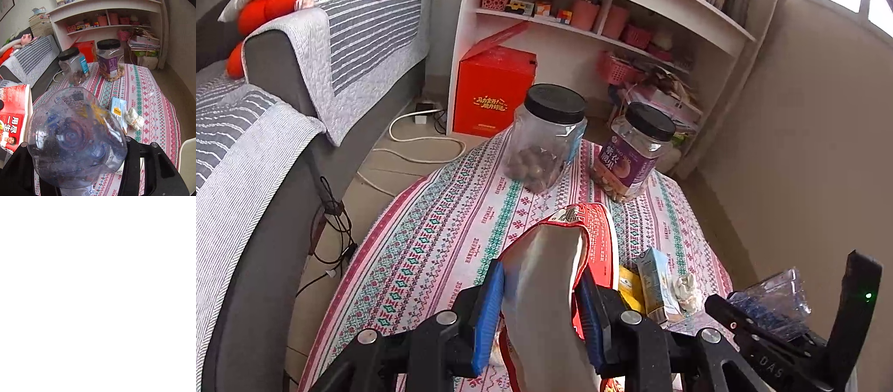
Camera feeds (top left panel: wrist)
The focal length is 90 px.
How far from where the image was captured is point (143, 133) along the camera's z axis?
0.225 m

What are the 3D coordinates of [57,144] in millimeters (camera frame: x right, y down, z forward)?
(-30, 35, 59)

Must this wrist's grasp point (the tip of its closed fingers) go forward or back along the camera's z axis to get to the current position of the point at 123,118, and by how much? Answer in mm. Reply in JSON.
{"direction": "forward", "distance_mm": 116}

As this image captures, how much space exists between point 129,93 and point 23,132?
1.096 feet

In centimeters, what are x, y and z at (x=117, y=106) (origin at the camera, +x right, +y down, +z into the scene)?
(5.5, 2.3, 26.1)

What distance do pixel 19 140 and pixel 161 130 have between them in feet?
1.117

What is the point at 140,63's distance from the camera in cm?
81.4

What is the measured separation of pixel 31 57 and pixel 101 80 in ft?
2.148

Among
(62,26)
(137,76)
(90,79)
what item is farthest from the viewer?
(62,26)

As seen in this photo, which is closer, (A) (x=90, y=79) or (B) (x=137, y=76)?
(B) (x=137, y=76)

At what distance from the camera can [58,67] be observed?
105.0 cm

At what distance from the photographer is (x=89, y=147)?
0.062 m

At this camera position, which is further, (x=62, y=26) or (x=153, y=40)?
(x=62, y=26)

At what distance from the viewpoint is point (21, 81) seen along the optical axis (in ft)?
1.625

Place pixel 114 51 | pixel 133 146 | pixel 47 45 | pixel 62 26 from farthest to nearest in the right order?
pixel 47 45 > pixel 62 26 > pixel 114 51 > pixel 133 146

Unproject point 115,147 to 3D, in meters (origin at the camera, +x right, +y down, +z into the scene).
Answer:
(0.014, 0.039, 0.065)

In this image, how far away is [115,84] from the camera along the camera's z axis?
37.5cm

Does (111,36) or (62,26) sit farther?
(111,36)

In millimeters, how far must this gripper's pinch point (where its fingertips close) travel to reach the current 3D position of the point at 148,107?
231

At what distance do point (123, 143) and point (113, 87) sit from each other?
1.007 feet

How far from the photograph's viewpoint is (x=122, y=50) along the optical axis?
1.046 ft

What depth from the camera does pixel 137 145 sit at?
71 mm

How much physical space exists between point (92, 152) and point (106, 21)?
1083 millimetres

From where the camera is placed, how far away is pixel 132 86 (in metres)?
0.348

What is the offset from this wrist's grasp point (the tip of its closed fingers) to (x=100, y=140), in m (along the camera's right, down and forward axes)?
(0.012, -0.005, -0.064)

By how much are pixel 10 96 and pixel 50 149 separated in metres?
0.146

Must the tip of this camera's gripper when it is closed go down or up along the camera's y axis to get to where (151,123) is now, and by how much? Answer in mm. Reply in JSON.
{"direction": "down", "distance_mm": 39}
